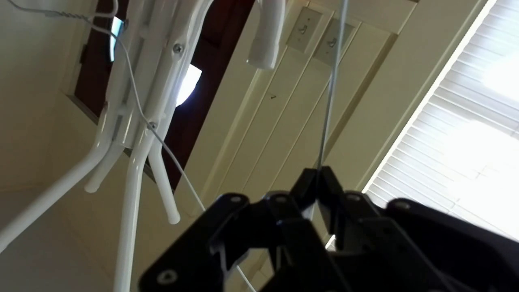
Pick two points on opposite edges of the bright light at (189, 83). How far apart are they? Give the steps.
Actual size ≈ 15.3 cm
Edges: (180, 104), (196, 67)
Apparent size = √((196 - 180)² + (104 - 67)²) = 40 px
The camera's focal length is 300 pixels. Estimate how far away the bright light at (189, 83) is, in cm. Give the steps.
Distance = focal length × actual size / apparent size = 300 × 15.3 / 40 = 114.8 cm
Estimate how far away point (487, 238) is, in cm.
10.0
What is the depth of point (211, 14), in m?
1.06
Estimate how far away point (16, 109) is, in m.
1.49
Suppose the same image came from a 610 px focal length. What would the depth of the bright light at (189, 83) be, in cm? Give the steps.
Distance = focal length × actual size / apparent size = 610 × 15.3 / 40 = 233.3 cm
